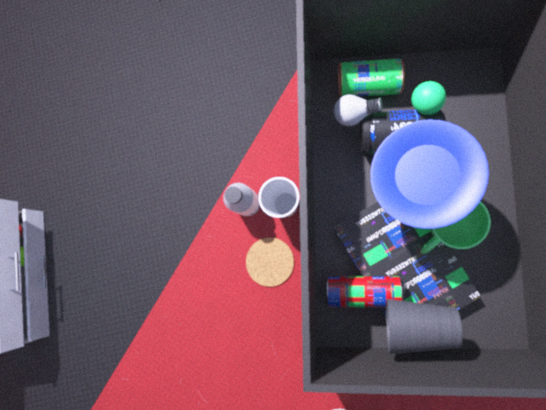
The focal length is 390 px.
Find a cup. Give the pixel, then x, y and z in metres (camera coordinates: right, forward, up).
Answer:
(422,326), at (0.227, 0.590, -0.185)

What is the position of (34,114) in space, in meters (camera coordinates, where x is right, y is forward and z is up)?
(-1.105, 1.871, 0.420)

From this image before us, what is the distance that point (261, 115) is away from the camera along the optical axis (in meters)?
1.70

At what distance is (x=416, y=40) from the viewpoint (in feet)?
2.43

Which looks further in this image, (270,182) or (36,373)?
(36,373)

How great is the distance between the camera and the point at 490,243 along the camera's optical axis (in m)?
0.72

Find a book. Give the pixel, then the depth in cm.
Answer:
(404, 259), 71.4 cm

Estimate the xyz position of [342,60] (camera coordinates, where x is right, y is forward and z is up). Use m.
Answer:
(0.146, 0.810, 0.300)

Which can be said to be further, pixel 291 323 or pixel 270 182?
pixel 291 323

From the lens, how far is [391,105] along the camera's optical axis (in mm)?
783

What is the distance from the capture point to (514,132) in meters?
0.71

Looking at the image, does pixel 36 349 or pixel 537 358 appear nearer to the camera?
pixel 537 358

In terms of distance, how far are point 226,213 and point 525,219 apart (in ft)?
1.85

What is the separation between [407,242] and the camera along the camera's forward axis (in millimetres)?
717

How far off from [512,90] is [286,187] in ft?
1.52

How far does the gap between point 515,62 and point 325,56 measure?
0.36m

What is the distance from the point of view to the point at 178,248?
1.68m

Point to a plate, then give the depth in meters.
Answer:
(429, 174), 0.600 meters

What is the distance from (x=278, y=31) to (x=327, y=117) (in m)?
1.11

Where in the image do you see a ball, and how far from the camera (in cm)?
[428,98], 65.5 cm

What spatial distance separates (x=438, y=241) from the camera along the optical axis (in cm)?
64.5
